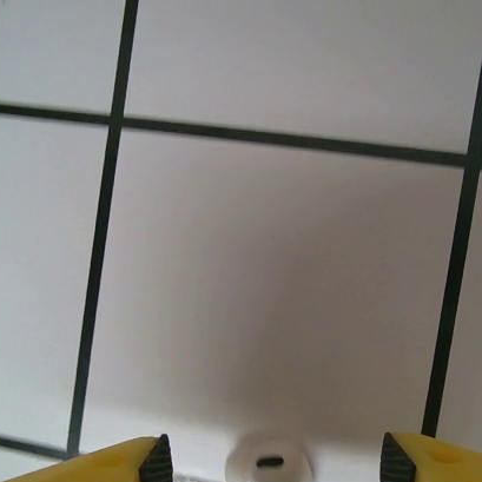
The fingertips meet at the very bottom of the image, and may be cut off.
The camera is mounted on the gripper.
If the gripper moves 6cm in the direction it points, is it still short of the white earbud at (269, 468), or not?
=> no
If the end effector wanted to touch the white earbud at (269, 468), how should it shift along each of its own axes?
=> left by 0.1cm; down by 3.1cm; forward by 2.6cm
